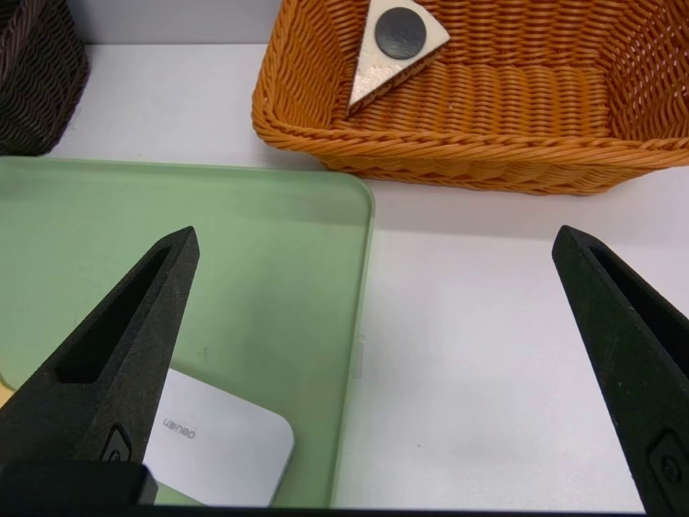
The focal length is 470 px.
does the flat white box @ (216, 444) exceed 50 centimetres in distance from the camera No
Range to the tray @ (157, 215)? Roughly 39.1 centimetres
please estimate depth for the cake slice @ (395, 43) Roughly 36.0 centimetres
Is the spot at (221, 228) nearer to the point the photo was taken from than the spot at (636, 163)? No
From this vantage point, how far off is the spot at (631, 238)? Roughly 34.1 centimetres
